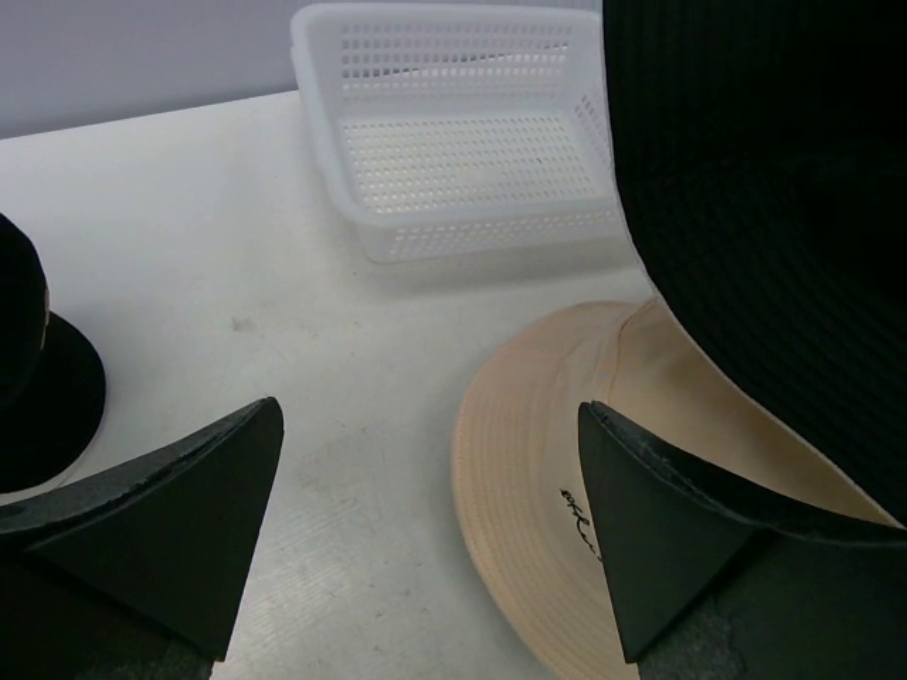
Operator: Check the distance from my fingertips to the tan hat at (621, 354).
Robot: 4.9 in.
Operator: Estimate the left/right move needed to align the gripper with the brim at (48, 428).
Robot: Left: 9.4 in.
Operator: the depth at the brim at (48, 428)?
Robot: 13.1 in.
